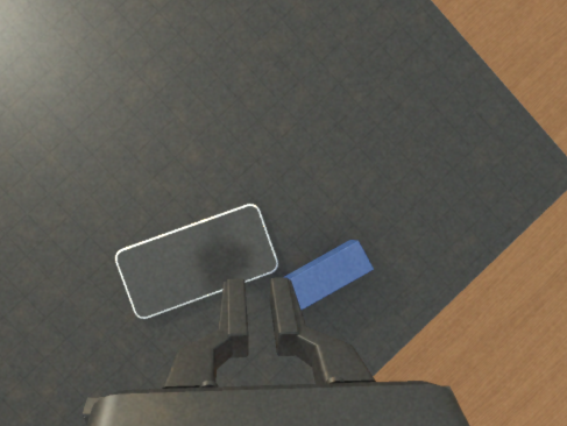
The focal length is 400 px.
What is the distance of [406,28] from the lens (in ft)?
1.503

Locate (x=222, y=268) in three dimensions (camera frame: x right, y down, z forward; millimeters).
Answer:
(-66, 58, 407)

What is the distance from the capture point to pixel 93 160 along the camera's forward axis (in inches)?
15.52

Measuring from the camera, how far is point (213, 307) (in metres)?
0.413

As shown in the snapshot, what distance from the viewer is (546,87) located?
1479 millimetres

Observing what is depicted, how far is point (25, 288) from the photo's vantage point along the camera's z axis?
0.378 metres

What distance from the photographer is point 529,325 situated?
1449 millimetres

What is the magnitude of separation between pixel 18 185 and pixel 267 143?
0.264 meters

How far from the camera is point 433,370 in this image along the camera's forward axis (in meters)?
1.385

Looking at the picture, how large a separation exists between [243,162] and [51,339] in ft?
0.905

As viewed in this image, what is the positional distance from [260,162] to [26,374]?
33.3cm

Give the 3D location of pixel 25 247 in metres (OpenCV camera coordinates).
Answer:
(-0.270, 0.036, 0.379)

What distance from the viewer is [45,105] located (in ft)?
1.269
